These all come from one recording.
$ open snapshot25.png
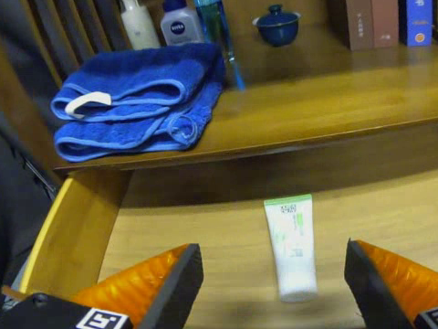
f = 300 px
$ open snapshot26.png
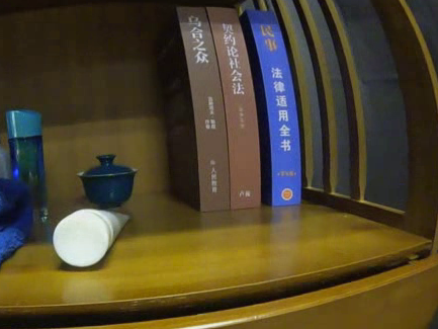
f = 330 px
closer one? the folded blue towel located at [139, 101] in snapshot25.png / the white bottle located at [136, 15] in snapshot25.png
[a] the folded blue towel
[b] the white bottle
a
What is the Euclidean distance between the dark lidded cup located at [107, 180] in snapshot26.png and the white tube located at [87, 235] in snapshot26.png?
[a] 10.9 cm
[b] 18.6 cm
b
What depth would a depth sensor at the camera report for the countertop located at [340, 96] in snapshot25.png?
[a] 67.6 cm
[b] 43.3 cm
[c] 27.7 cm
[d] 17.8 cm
c
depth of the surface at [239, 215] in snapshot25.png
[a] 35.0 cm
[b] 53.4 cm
a
